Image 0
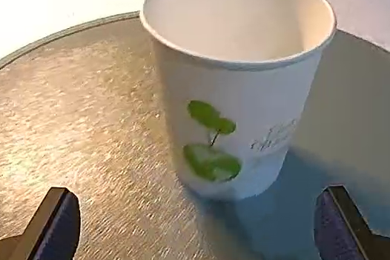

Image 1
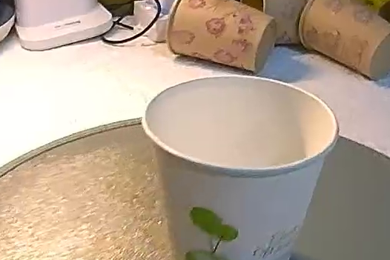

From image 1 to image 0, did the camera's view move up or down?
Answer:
down
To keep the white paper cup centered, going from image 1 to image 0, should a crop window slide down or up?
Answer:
up
